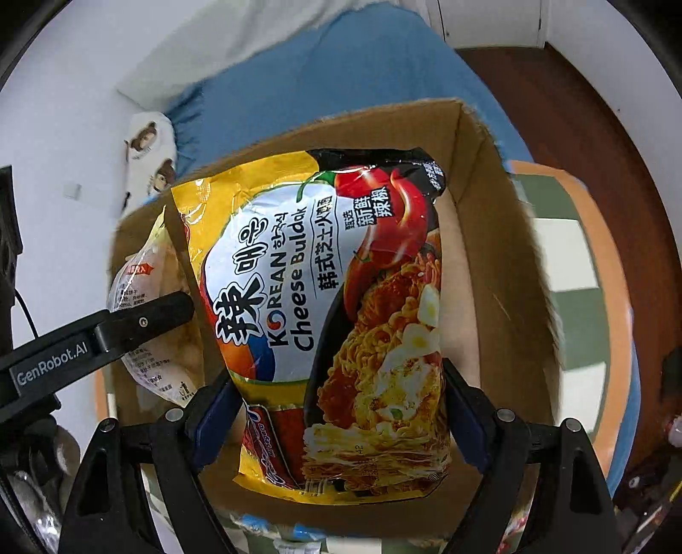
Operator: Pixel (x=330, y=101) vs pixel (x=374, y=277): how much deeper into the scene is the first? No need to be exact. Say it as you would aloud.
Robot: fifty-seven centimetres
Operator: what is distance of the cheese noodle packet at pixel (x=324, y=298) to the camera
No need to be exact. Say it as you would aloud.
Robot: eight centimetres
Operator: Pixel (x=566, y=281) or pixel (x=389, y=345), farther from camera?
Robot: pixel (x=566, y=281)
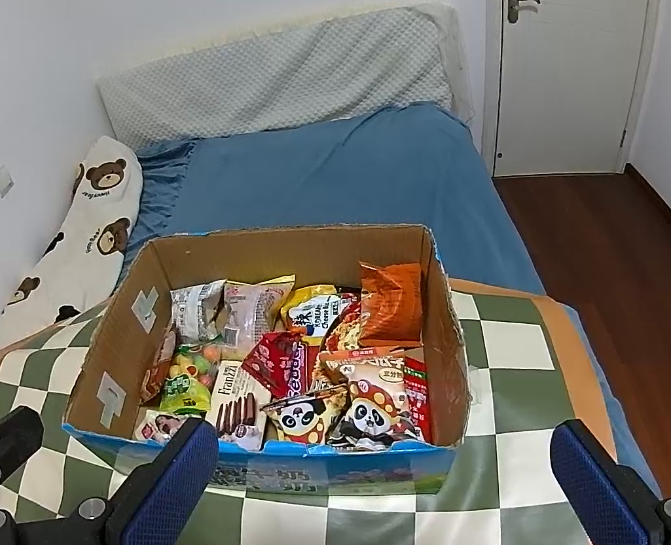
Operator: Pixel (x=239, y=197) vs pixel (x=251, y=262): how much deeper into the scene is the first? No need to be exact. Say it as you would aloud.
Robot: seventy-eight centimetres
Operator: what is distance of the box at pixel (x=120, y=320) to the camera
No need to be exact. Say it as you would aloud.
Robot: thirty-eight centimetres
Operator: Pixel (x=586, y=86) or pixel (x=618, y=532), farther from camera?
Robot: pixel (x=586, y=86)
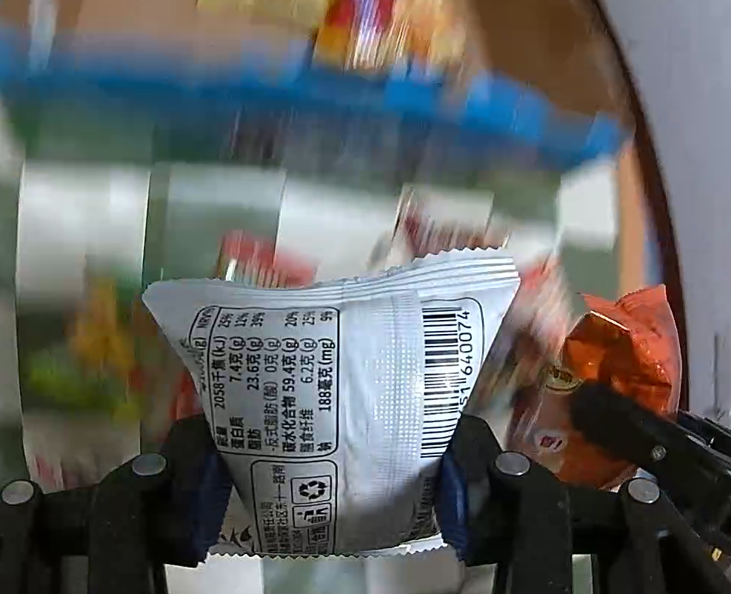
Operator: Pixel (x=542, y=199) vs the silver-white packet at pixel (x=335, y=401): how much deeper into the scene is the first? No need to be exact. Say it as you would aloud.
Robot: twenty-six centimetres
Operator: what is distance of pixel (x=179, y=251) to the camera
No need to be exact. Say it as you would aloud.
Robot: twenty-five centimetres
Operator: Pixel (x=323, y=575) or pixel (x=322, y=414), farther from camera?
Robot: pixel (x=323, y=575)
